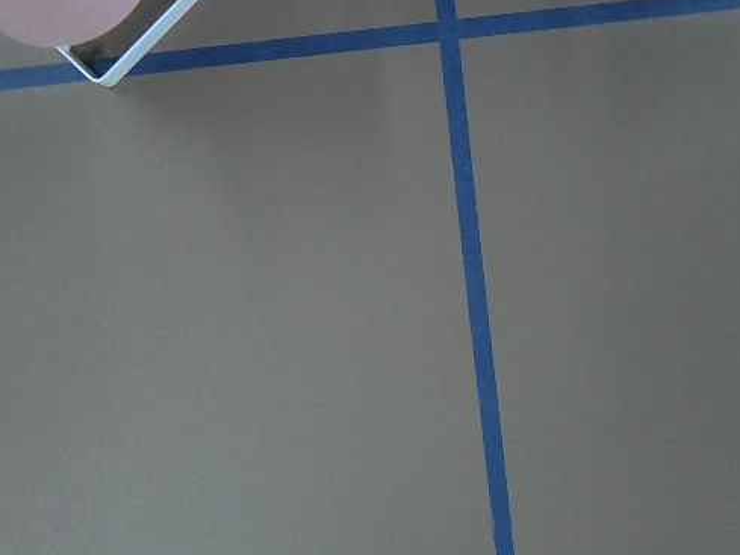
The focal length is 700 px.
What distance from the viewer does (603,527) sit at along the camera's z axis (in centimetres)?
37.0

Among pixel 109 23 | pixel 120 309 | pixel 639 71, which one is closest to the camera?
pixel 109 23

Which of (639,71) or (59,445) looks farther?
(59,445)

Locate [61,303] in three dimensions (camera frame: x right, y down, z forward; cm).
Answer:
(-15.8, 1.3, 37.1)

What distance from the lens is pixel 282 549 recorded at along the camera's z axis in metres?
0.379

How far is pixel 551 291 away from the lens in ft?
1.172

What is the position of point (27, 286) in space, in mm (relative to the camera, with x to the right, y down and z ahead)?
(-174, 4, 371)

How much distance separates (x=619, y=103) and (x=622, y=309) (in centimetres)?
10.5

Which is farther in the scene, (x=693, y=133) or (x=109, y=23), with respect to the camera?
(x=693, y=133)

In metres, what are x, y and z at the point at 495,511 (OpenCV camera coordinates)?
(0.066, 0.124, 0.371)

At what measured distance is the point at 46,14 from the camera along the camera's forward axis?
267 millimetres

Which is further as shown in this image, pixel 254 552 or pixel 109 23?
pixel 254 552

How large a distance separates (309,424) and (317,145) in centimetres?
14.4

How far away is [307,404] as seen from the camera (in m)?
0.370

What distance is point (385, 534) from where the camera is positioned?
1.233 feet

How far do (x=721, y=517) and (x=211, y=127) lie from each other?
334 mm

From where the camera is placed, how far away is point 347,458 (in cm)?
37.2

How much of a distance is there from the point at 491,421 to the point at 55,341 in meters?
0.229

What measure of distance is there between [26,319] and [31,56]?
133 mm

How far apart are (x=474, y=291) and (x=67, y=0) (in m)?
0.220

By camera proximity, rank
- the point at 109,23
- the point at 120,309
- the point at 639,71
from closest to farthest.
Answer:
the point at 109,23 → the point at 639,71 → the point at 120,309

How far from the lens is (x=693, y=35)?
0.339 m

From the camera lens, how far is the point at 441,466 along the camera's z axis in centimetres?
37.0
